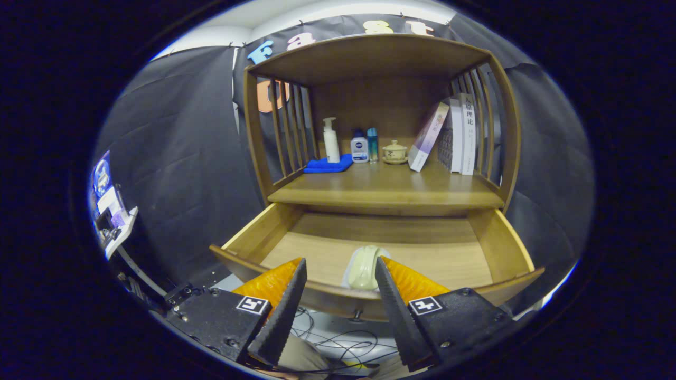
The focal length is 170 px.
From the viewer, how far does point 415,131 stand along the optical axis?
20.90 inches

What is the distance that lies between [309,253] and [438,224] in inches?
12.92

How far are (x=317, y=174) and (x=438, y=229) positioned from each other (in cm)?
39.7

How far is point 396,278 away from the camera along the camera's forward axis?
103mm

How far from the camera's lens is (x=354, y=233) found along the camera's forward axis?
40.6cm

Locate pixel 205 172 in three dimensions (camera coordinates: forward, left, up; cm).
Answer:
(82.7, 89.3, 14.7)

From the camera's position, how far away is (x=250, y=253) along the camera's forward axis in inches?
11.53

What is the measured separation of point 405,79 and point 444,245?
0.61 m

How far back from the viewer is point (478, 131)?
0.31 metres

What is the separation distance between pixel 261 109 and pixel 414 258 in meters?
1.26

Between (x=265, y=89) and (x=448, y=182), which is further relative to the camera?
(x=265, y=89)

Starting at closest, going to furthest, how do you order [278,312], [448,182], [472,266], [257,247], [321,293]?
1. [278,312]
2. [321,293]
3. [472,266]
4. [257,247]
5. [448,182]

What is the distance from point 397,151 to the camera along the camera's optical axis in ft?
1.68

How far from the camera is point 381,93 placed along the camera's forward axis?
497mm

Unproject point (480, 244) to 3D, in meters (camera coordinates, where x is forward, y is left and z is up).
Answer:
(0.274, -0.319, -0.138)

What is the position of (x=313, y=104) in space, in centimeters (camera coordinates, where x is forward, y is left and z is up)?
(58.4, 11.5, 39.7)

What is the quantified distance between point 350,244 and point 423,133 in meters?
0.41

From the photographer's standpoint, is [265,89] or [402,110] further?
[265,89]

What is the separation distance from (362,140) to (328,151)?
12.5cm

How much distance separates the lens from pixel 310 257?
0.34m

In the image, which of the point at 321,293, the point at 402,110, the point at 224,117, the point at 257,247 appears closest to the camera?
the point at 321,293

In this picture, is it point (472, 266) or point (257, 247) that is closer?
point (472, 266)

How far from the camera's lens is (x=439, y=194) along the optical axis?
30.7 centimetres
